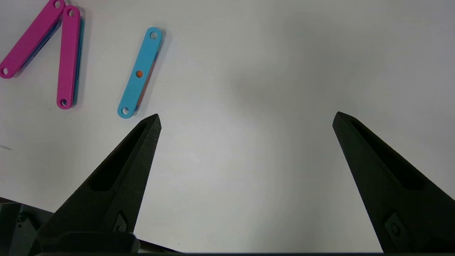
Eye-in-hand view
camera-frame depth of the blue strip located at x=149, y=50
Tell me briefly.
Roughly 28.4 cm.
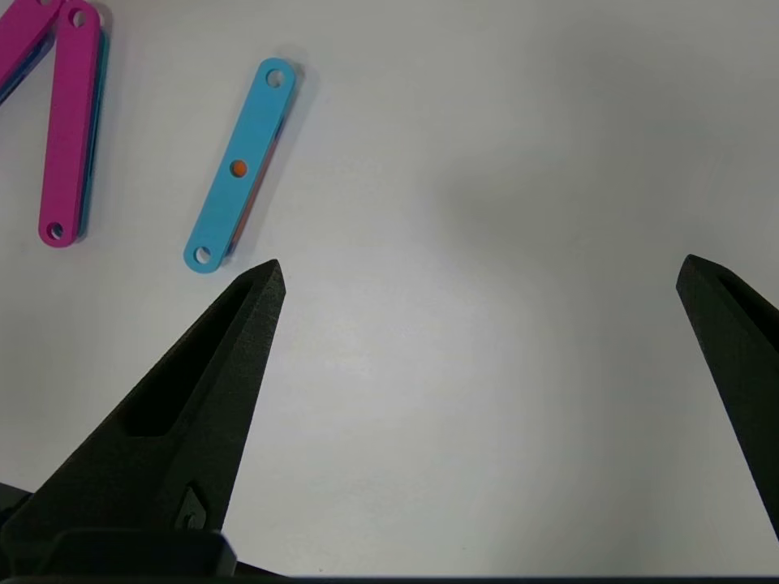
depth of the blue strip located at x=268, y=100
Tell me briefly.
Roughly 27.1 cm.
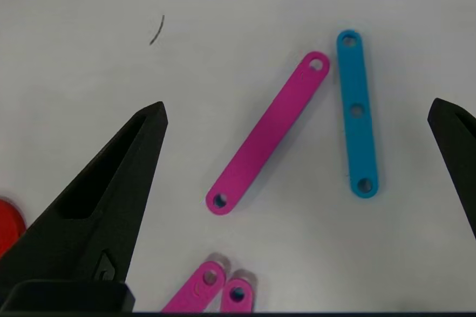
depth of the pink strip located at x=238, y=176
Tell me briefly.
Roughly 23.1 cm.
